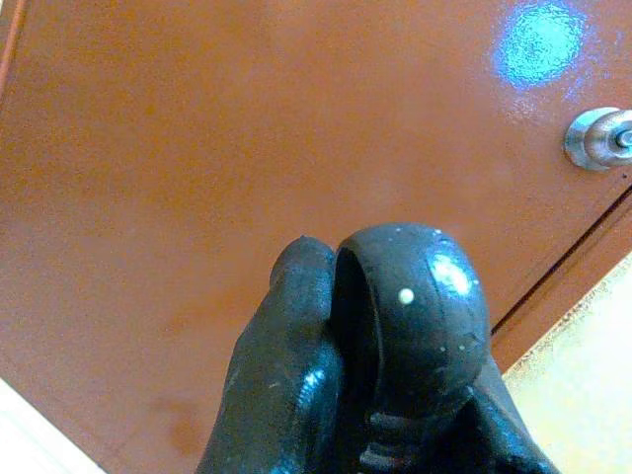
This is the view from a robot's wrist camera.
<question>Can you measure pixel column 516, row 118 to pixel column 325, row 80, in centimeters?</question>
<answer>19.8</answer>
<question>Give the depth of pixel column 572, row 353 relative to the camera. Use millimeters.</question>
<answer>416</answer>
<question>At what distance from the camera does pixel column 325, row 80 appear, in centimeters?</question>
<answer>43.3</answer>
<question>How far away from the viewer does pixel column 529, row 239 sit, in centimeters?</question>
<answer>41.2</answer>
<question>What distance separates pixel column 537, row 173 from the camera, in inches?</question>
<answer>15.5</answer>
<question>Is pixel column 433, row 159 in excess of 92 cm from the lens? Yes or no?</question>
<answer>No.</answer>
